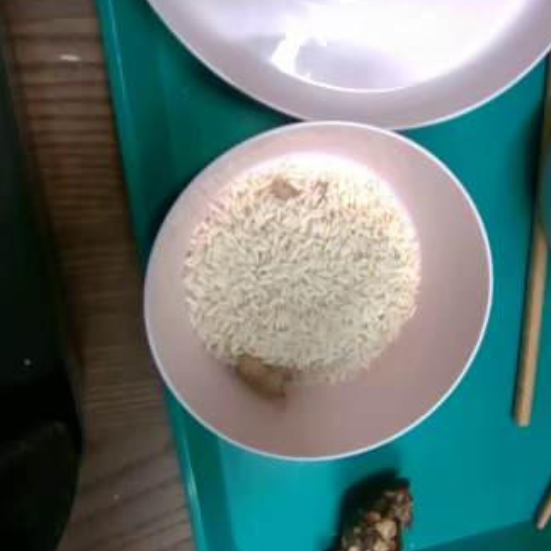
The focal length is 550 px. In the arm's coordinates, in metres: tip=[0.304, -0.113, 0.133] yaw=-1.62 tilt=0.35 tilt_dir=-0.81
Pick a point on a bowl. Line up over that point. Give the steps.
Bowl: at (337, 419)
Spot straight below the gripper: (263, 283)
Offset right in the image ≈ 0.027 m
Offset up in the image ≈ -0.052 m
Image right, in the arm's axes = (cos(yaw), sin(yaw)) = (cos(-1.62), sin(-1.62)) = (-0.049, -0.999)
Image up, in the arm's axes = (-sin(yaw), cos(yaw)) = (0.999, -0.049)
Move = offset right · image right + offset up · image up = 0.027 · (-0.049, -0.999) + (-0.052) · (0.999, -0.049) = (-0.053, -0.024) m
Goal = tip + move = (0.304, -0.113) + (-0.053, -0.024) = (0.251, -0.137) m
Distance to move = √((-0.053)² + (-0.024)²) = 0.058 m
Lined up before moving (within 0.02 m)? 0.058 ≥ 0.02, so no
